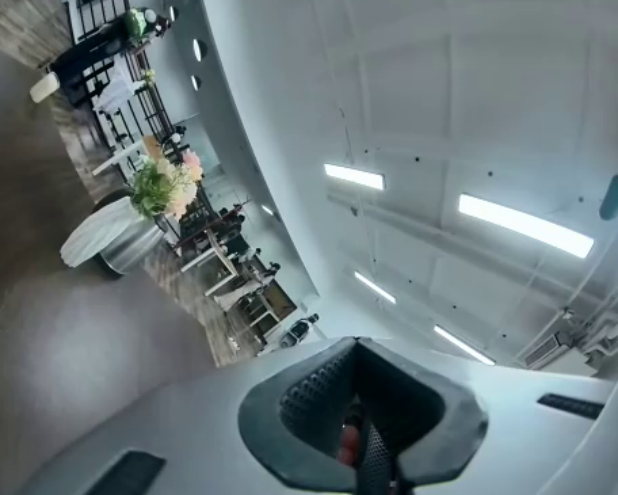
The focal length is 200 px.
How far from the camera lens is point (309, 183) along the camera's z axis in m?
4.222

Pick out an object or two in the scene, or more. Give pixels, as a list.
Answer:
- flowers [166,183]

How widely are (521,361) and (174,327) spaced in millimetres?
3763

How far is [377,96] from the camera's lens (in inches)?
92.80

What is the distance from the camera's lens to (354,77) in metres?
2.461

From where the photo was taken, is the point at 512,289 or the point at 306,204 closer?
the point at 512,289

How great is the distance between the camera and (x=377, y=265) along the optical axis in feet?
14.640

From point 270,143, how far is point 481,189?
339.7 centimetres

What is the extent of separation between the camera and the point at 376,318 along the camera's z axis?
4.722 m

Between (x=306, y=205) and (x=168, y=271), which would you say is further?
(x=306, y=205)

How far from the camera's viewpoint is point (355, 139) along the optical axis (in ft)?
10.366

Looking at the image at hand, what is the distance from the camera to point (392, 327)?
14.541 ft

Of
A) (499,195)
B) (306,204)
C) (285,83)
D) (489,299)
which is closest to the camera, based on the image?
(499,195)

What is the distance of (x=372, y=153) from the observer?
3040mm

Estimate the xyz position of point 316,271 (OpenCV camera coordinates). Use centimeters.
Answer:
(18.7, 64.2, 540.6)

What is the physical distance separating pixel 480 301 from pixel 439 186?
1956 mm

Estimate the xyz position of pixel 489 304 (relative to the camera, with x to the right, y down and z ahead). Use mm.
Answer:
(2693, 917, 2325)

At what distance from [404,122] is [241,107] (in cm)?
255.2
